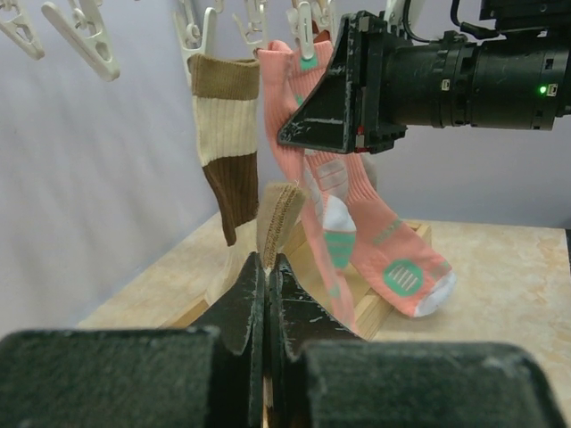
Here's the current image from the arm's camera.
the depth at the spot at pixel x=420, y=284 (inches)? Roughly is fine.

20 in

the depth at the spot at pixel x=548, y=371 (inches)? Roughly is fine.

17 in

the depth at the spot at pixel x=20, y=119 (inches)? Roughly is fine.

23 in

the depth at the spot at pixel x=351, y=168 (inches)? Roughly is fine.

17 in

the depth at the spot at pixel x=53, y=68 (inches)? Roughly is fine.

24 in

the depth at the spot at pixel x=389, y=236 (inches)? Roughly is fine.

19 in

